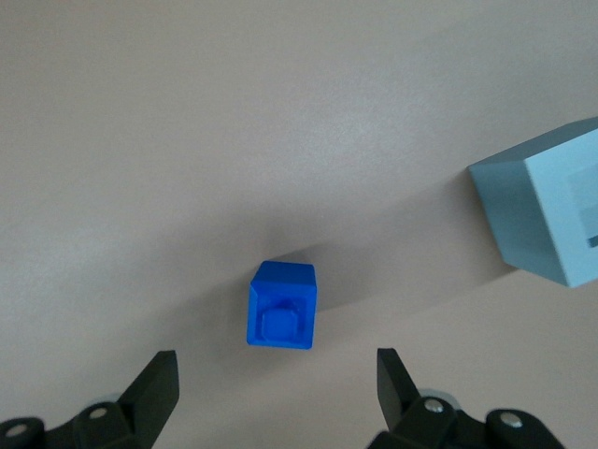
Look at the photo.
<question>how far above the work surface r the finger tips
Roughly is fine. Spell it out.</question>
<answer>sixteen centimetres</answer>
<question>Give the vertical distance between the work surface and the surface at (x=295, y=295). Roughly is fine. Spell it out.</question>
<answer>seven centimetres</answer>
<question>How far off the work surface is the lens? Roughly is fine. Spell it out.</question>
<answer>thirty-one centimetres</answer>
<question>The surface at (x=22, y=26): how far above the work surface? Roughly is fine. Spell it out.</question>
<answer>zero centimetres</answer>
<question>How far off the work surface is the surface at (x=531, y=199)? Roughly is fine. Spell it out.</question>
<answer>seven centimetres</answer>
